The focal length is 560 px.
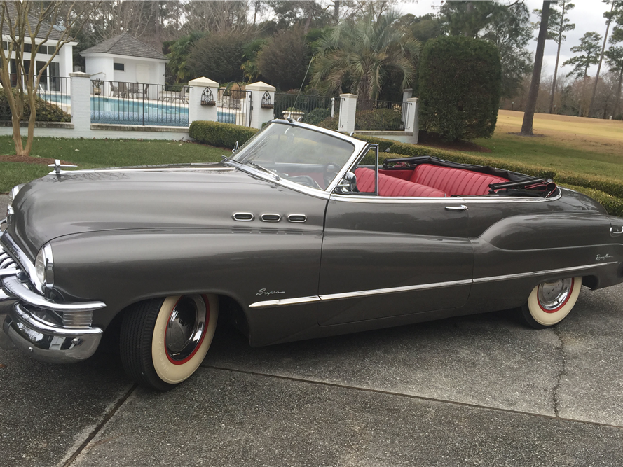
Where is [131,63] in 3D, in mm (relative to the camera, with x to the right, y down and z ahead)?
(-12501, -11821, 38947)

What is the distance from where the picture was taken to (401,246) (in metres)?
3.88

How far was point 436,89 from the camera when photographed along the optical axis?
20.1 metres

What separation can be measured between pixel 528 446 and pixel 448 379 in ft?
2.53

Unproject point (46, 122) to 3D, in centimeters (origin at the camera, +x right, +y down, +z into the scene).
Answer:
(-751, -316, 1594)

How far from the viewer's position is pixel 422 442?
121 inches

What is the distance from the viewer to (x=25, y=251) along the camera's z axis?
316 centimetres

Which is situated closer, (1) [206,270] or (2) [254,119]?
(1) [206,270]

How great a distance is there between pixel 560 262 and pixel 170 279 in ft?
10.7

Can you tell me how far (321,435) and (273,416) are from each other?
1.02 ft

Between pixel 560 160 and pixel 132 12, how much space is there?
43.9m

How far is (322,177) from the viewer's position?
12.7ft

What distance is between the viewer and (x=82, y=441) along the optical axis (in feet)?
9.25

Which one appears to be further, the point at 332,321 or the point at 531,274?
the point at 531,274

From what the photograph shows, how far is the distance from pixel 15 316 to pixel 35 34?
1108 cm

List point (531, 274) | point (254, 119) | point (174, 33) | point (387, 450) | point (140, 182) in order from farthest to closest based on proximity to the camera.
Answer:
point (174, 33) → point (254, 119) → point (531, 274) → point (140, 182) → point (387, 450)

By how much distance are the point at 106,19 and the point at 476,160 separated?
148 ft

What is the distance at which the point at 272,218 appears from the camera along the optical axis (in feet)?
11.5

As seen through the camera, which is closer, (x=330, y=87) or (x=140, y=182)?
(x=140, y=182)

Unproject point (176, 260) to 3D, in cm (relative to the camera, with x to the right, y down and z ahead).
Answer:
(-74, 15, 307)

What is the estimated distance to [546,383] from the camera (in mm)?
3879

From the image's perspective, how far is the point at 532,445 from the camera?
10.3 feet

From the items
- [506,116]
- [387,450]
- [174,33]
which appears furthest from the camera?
[174,33]
